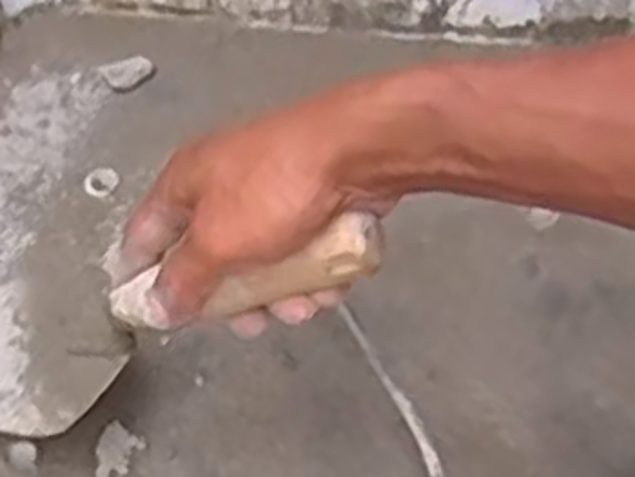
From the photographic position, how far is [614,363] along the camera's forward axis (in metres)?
0.602

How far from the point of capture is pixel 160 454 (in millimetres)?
572

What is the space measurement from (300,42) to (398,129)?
405mm

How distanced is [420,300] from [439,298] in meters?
0.011

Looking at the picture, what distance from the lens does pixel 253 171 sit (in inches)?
16.09

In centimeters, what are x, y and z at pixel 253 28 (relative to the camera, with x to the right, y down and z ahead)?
(-4.6, -14.8, 79.2)

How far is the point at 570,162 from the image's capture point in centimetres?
36.8

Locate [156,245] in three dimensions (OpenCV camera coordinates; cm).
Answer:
(-6.8, 0.3, 46.9)

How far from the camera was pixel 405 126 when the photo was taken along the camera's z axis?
15.32 inches

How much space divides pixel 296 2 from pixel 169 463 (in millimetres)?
353

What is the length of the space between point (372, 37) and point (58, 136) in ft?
0.745

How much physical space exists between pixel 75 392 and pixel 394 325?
0.636ft

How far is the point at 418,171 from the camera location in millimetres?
401

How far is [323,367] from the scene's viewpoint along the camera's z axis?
0.608 metres

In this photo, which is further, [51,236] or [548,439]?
[51,236]

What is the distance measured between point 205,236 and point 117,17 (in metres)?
0.423

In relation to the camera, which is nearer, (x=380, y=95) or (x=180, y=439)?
(x=380, y=95)

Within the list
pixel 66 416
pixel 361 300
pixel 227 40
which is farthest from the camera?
pixel 227 40

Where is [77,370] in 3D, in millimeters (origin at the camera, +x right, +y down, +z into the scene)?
(-114, 62, 518)

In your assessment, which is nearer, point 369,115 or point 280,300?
point 369,115

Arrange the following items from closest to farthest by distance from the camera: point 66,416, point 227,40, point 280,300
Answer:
point 280,300 < point 66,416 < point 227,40

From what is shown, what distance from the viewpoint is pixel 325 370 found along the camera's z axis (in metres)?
0.607

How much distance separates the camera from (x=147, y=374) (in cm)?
60.3
